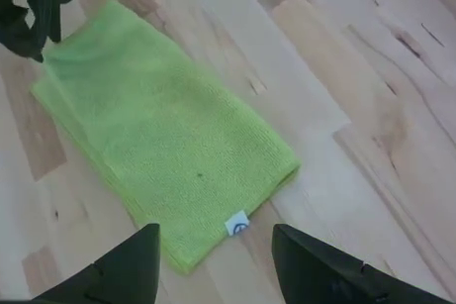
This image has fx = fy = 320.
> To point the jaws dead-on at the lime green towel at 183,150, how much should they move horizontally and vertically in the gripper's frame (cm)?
1.4 centimeters left; 2.8 centimeters down.
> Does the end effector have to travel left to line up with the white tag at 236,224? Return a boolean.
False
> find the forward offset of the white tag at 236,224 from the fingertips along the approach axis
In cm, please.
16.1 centimeters.
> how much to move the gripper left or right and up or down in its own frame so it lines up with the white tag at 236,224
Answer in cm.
3.4 centimeters right; 8.2 centimeters down.
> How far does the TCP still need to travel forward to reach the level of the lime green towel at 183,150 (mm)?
215 millimeters.
